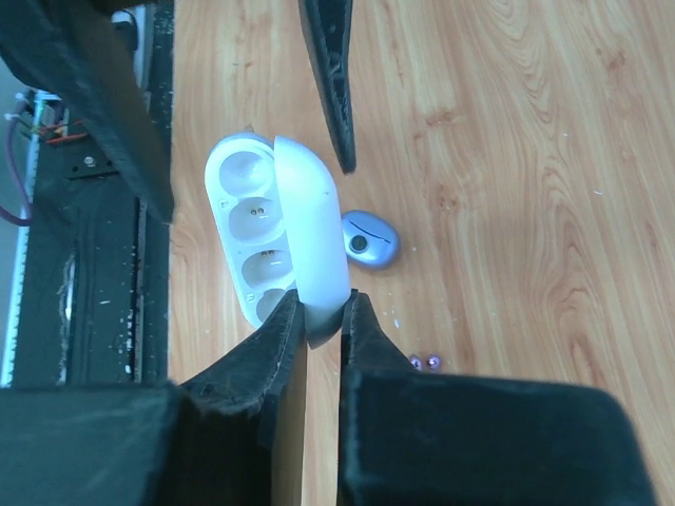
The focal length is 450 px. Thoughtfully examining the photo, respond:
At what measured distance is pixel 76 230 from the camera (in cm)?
46.5

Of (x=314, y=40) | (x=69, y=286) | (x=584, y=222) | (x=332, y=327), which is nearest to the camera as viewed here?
(x=332, y=327)

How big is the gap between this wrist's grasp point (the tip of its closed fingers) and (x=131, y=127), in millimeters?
81

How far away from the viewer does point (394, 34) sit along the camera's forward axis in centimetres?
48.9

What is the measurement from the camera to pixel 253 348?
9.5 centimetres

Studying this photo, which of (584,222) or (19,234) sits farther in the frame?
(19,234)

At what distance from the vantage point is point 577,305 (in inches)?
15.15

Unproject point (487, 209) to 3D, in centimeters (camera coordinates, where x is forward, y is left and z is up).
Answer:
(41.9, -14.0, 4.1)

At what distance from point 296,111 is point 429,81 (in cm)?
14.2

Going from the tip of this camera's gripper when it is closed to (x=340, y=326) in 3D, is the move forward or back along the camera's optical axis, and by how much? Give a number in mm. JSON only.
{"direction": "back", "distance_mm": 41}

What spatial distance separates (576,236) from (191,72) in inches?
17.23

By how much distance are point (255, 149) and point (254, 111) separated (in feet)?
1.251

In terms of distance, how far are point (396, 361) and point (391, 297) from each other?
32.1 cm

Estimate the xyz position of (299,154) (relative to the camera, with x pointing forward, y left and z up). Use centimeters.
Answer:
(11.8, 1.0, 2.6)

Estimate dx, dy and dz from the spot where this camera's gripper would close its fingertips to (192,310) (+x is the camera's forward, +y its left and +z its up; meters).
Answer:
(0.278, 0.131, -0.037)

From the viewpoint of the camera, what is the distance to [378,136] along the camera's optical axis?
0.456 meters

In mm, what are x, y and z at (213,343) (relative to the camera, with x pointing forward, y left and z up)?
(416, 114, -83)

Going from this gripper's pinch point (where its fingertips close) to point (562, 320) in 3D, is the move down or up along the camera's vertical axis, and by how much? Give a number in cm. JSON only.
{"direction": "down", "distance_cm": 4.1}

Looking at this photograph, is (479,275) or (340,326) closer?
(340,326)

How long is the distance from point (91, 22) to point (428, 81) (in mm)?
391

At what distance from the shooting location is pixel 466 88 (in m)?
0.459

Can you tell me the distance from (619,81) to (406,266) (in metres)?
0.281

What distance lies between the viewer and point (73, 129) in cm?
50.0

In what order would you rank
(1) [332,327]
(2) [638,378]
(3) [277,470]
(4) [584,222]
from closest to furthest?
1. (3) [277,470]
2. (1) [332,327]
3. (2) [638,378]
4. (4) [584,222]

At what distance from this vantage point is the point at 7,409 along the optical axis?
3.3 cm

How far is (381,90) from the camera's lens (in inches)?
18.53

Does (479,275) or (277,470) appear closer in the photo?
(277,470)
